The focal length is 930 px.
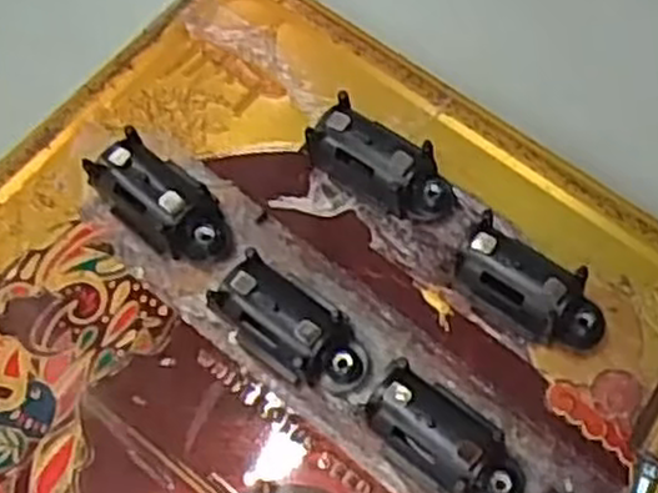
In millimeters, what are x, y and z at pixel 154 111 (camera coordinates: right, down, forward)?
(-42, -33, 233)

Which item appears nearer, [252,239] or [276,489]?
[276,489]

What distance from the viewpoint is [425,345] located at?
0.20 meters

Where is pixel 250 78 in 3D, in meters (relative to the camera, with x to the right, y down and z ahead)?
(-0.019, -0.042, 0.235)

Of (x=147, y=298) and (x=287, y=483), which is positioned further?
(x=147, y=298)

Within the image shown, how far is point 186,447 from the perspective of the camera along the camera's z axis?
0.20 metres

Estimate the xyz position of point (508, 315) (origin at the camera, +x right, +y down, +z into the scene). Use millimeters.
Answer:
(38, 15, 194)

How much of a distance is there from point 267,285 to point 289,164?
0.04m

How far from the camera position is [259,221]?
21.6cm

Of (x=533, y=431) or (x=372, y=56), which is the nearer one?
(x=533, y=431)

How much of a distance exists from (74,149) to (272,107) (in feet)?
0.16

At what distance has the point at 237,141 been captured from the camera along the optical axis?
0.23 m

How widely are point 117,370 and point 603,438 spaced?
4.07 inches

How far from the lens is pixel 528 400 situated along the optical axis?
0.19 metres

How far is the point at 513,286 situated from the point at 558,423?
0.03 meters

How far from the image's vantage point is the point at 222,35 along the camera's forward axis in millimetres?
241

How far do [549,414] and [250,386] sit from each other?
0.06 m

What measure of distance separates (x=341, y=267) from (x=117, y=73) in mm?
78

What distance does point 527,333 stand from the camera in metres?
0.19

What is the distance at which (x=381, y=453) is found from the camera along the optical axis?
18.9 centimetres

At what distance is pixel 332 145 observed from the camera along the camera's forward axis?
0.691ft
